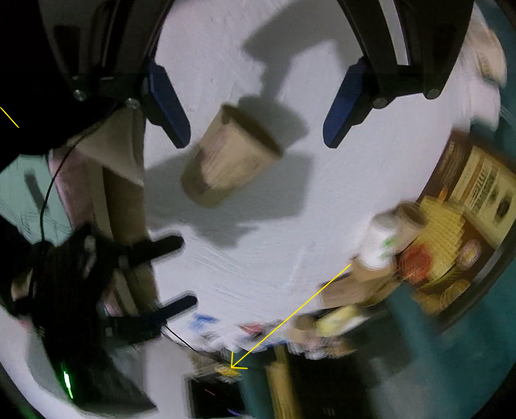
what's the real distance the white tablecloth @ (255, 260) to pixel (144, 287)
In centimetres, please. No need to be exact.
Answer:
159 cm
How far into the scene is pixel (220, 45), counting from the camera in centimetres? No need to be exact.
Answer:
15 cm
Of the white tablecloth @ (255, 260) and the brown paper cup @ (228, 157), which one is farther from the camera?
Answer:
the white tablecloth
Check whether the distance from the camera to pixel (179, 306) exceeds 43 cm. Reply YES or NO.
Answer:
NO
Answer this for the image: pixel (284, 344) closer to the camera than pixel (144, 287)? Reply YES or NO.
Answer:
YES
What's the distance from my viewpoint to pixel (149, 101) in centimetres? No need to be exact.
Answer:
7 cm
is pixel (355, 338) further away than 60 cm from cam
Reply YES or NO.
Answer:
YES
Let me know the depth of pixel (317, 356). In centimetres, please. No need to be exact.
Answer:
53 cm
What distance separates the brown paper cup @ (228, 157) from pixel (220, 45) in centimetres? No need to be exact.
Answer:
12 cm
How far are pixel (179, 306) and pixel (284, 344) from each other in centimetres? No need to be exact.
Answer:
99 cm
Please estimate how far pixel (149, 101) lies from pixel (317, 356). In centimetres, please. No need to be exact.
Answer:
74 cm
